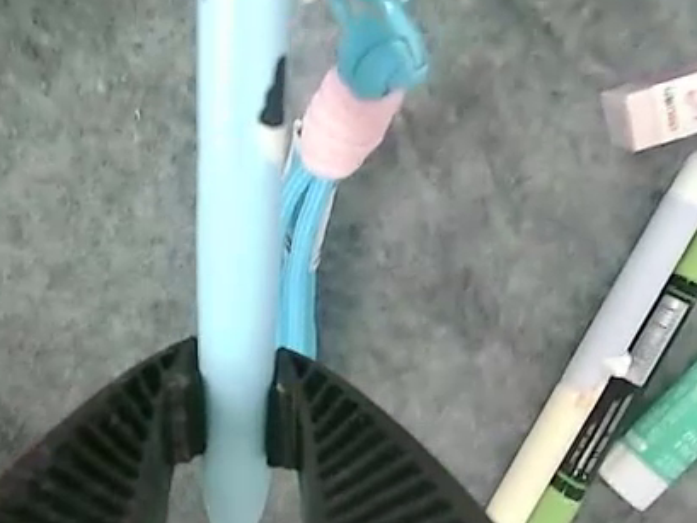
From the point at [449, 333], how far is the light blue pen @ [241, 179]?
Approximately 5 inches.
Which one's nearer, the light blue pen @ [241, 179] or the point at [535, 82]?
The light blue pen @ [241, 179].
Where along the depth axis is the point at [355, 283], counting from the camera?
Approximately 9 inches.
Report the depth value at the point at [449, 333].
Approximately 9 inches.
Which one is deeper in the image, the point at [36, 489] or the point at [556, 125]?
The point at [556, 125].
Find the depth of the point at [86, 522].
Approximately 3 inches.
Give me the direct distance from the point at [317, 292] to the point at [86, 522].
Approximately 5 inches.
